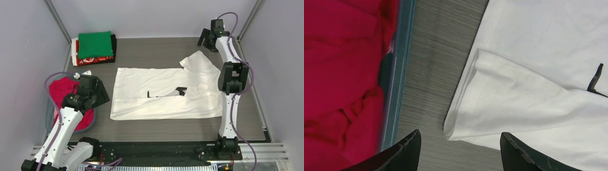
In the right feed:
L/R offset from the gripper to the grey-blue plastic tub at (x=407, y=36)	Left: 0.05 m.
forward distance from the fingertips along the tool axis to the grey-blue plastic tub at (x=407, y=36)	0.08 m.
